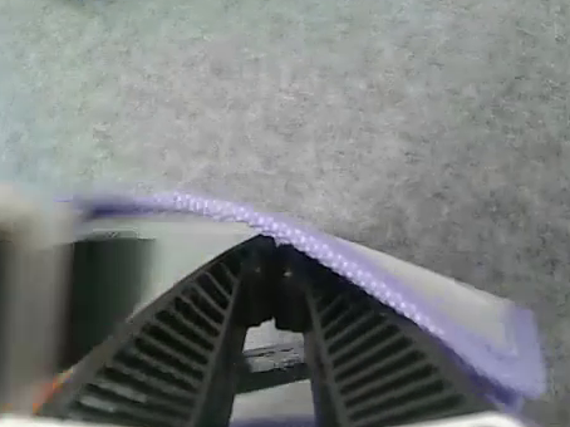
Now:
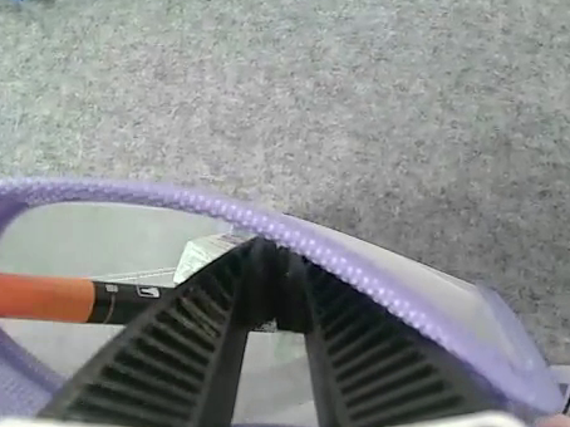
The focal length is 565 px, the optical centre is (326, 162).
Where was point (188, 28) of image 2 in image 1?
[245, 25]
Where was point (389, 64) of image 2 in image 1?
[442, 68]
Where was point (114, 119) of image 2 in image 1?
[171, 111]
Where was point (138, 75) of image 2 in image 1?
[195, 70]
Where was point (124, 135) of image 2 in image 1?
[179, 126]
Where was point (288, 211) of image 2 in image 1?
[336, 206]
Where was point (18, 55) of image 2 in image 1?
[79, 46]
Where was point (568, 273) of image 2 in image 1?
out of view
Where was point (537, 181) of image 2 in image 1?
out of view
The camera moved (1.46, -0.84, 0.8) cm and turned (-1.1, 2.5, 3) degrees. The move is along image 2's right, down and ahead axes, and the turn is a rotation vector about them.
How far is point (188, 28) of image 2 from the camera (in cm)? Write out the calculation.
Match in image 1: (245, 25)
Lens distortion: small
Corrected for the turn = (245, 25) rotated by (1.1, -2.5, -3) degrees = (212, 18)
Parallax in x = 212 − 188 = 24 px
Pixels from centre = 212 − 326 = -114 px
Depth = (focal length × move right − pixels from centre × move ahead) ÷ parallax = (565 × 1.46 − (-114) × 0.8) ÷ 24 = (824.9 − (-91.2)) ÷ 24 = 916.1 ÷ 24 = 38.2 cm
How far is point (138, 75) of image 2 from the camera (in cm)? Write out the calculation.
Match in image 1: (195, 70)
Lens distortion: small
Corrected for the turn = (195, 70) rotated by (1.1, -2.5, -3) degrees = (163, 65)
Parallax in x = 163 − 138 = 25 px
Pixels from centre = 163 − 326 = -163 px
Depth = (focal length × move right − pixels from centre × move ahead) ÷ parallax = (565 × 1.46 − (-163) × 0.8) ÷ 25 = (824.9 − (-130.4)) ÷ 25 = 955.3 ÷ 25 = 38.2 cm
